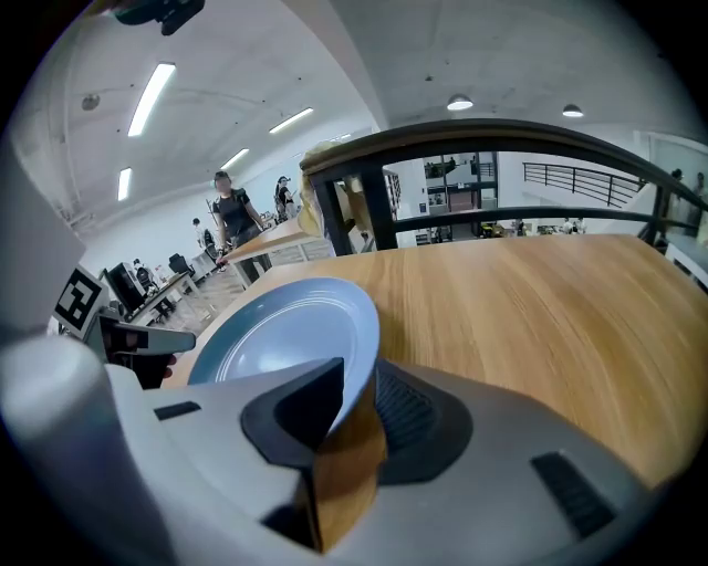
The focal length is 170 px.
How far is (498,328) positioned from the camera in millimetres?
142

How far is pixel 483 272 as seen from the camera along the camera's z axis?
0.726 feet

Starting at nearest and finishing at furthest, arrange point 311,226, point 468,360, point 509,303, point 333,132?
point 468,360, point 509,303, point 311,226, point 333,132

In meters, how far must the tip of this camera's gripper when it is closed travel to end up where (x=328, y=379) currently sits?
0.028

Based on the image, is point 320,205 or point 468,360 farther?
point 320,205

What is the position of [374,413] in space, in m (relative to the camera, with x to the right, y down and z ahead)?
(0.011, 0.111, 0.114)

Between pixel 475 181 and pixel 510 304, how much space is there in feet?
22.878

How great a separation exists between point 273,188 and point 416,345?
5.968m

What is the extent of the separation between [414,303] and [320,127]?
538.8 centimetres

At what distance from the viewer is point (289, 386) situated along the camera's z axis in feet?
0.215

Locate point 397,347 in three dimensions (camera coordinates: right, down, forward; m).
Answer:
(0.038, 0.072, 0.164)

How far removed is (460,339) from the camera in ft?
0.486

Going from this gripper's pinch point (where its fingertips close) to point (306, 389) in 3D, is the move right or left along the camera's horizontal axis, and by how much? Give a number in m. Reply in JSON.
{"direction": "left", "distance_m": 0.019}

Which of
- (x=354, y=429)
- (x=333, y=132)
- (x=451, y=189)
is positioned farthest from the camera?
(x=451, y=189)

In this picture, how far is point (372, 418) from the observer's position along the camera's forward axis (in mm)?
111

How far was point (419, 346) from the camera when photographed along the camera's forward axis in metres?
0.157

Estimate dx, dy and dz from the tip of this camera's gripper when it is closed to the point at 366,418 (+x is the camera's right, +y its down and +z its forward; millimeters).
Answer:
(12, 61, 5)

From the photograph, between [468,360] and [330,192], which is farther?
[330,192]

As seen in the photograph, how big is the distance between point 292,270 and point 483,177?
713.3 cm

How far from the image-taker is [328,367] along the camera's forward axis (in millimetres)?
85

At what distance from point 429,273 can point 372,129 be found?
4979 mm

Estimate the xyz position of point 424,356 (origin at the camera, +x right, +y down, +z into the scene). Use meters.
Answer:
(0.061, 0.076, 0.146)

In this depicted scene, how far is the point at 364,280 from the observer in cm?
29.1

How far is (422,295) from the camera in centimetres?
22.0

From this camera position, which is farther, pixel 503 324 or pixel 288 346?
pixel 288 346

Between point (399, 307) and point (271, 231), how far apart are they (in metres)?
1.458

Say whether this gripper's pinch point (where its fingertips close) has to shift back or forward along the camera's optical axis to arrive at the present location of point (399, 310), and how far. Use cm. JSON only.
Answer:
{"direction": "forward", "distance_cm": 10.2}
